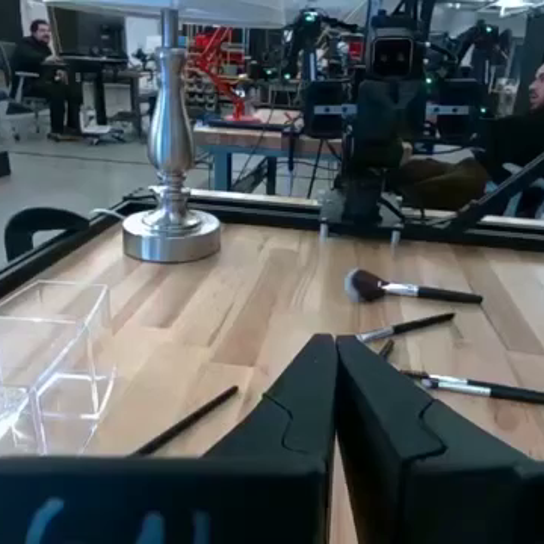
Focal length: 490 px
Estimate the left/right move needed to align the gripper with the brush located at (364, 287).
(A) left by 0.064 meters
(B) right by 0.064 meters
(B) right by 0.064 meters
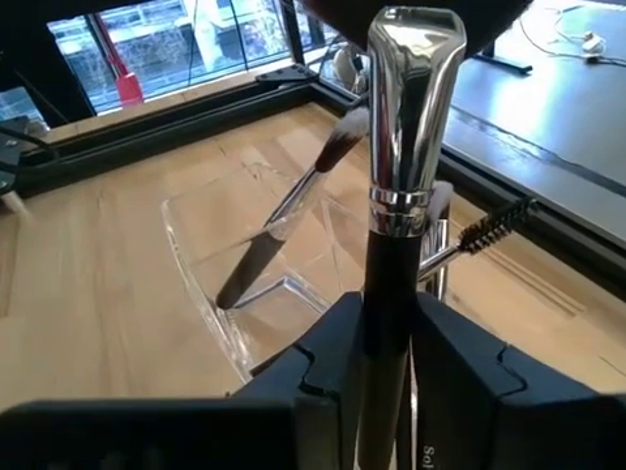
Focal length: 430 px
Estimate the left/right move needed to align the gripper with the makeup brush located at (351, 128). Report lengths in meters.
Left by 0.011 meters.
